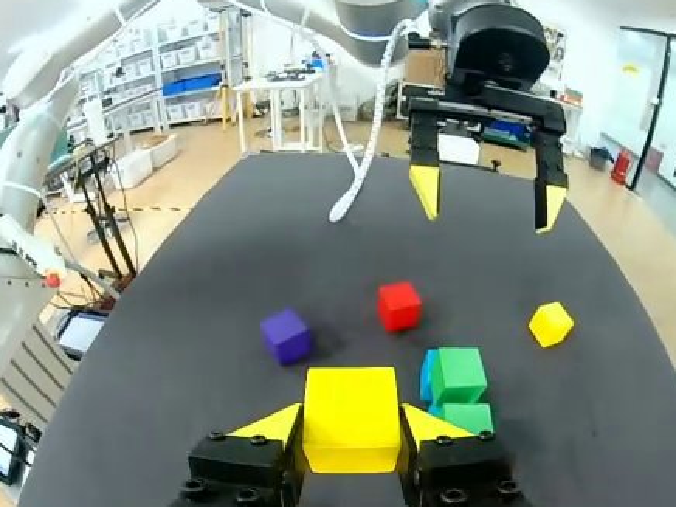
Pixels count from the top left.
Checking: how far is the yellow cube near (354, 416) from the green cubes near (459, 375), in cm? Tell me briefly.
Answer:
Straight line: 12.2 cm.
How much distance separates the camera from the green cubes near (459, 375), in cm? Tell me briefly.
Answer:
I'd say 18.5 cm.
How much distance separates the camera from the yellow cube near (354, 416), in cm? Tell me briefly.
Answer:
It's roughly 9.0 cm from the lens.
For this image, determine the depth of the spot at (169, 98). (in cm) Tell me briefly.
Answer:
Its depth is about 382.2 cm.
How far away does the spot at (638, 214) sit from the point where this was shot, in cm? Tell me briefly.
Answer:
It's about 230.6 cm away.
